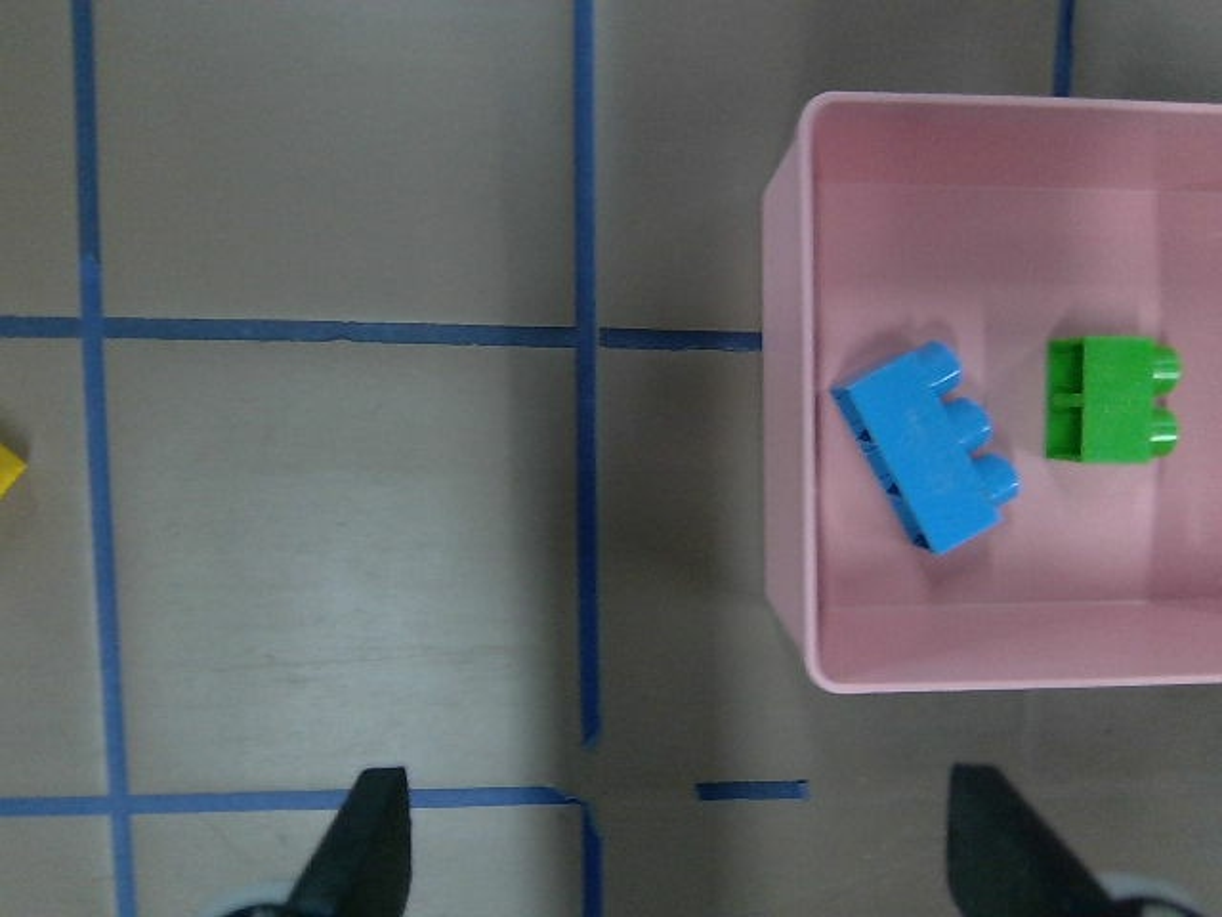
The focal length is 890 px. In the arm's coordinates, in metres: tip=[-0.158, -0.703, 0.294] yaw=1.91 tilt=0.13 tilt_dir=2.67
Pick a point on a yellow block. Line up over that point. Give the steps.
Yellow block: pixel (10, 467)
Spot straight below the gripper: (592, 559)
Error right in the picture ≈ -0.281 m
Error up in the picture ≈ 0.056 m
Picture right, in the arm's axes = (cos(yaw), sin(yaw)) = (cos(1.91), sin(1.91)) = (-0.333, 0.943)
Picture up, in the arm's axes = (-sin(yaw), cos(yaw)) = (-0.943, -0.333)
Move = error right · picture right + error up · picture up = -0.281 · (-0.333, 0.943) + 0.056 · (-0.943, -0.333) = (0.041, -0.284) m
Goal = tip + move = (-0.158, -0.703) + (0.041, -0.284) = (-0.117, -0.987) m
Distance to move = √(0.041² + (-0.284)²) = 0.287 m
Lined up to begin with (within 0.02 m)? 0.287 ≥ 0.02, so no
